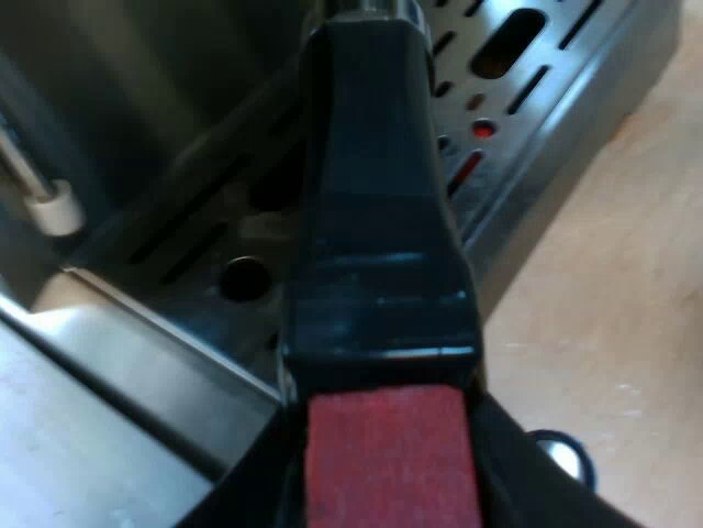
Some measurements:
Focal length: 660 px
Out of the dark handle at (379, 220) and pixel (225, 129), which is closer in?
Answer:
The dark handle at (379, 220)
What's the distance to pixel (640, 189) from the camera position?
Answer:
Around 32.7 centimetres
Camera-to-pixel (666, 419) range?
Answer:
Around 25.7 centimetres
At what distance from the camera does pixel (423, 100) appear?
Answer:
Around 11.0 centimetres
Between pixel (152, 91) and pixel (387, 53), which is nearer the lens?
Answer:
Pixel (387, 53)
